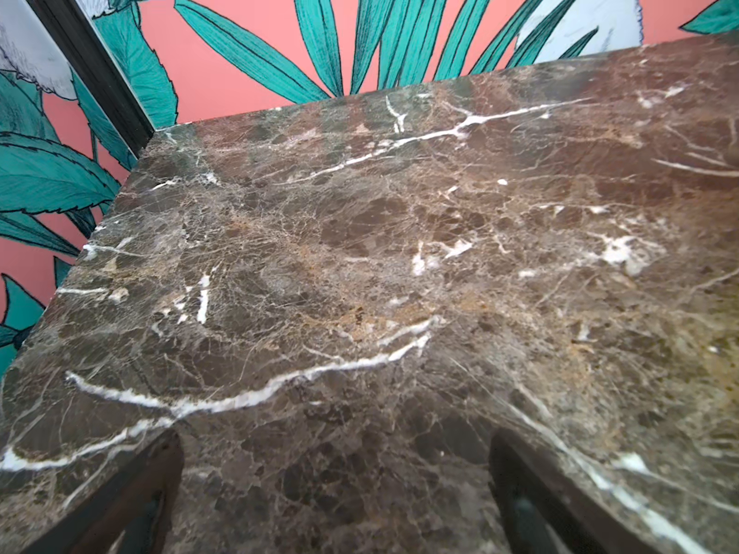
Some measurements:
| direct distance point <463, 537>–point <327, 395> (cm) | 8 |
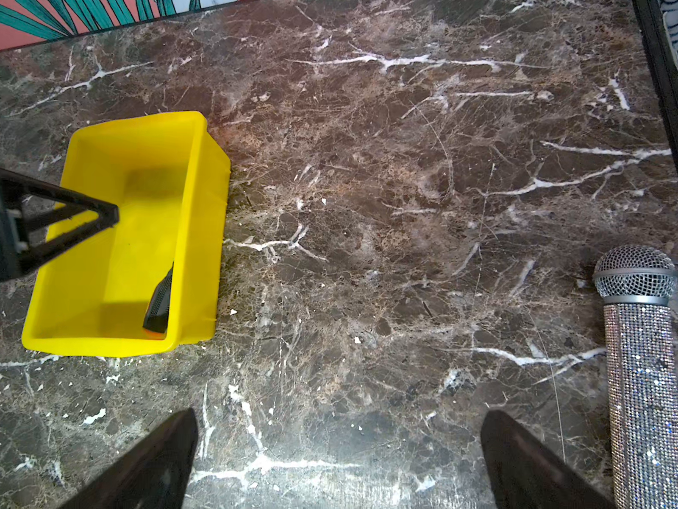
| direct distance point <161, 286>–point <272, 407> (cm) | 18 |
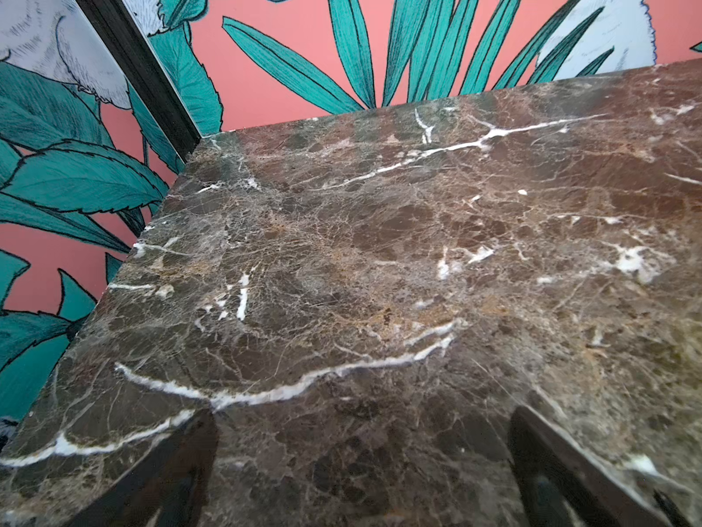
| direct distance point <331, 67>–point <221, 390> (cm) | 36 |
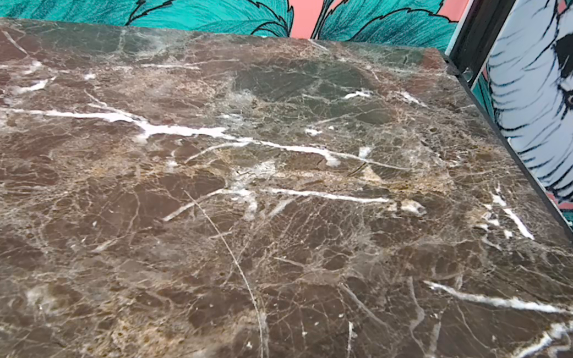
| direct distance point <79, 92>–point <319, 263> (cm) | 22 |
